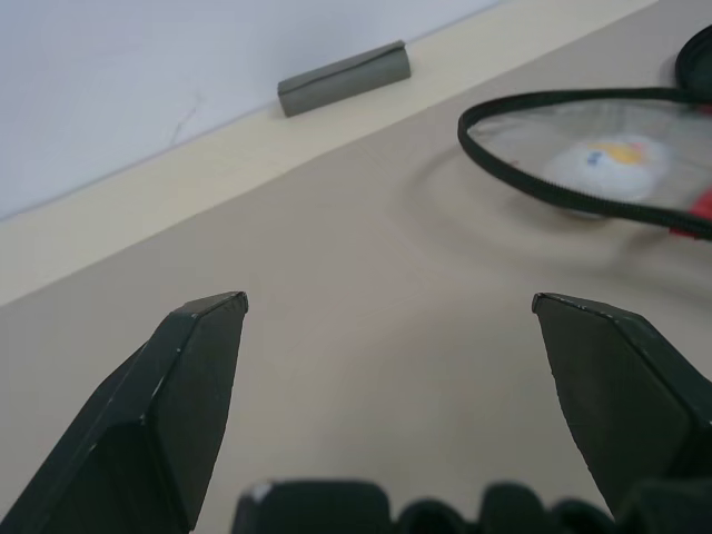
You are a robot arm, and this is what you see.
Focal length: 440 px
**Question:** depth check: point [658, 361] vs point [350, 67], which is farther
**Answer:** Point [350, 67]

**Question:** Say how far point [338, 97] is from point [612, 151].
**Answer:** 14.0 inches

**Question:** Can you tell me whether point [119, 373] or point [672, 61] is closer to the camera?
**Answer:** Point [119, 373]

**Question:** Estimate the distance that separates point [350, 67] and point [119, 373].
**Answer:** 20.8 inches

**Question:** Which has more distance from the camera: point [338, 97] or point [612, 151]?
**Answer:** Point [338, 97]

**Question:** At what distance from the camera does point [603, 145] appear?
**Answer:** 10.1 inches

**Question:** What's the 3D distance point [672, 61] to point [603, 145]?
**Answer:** 7.7 inches

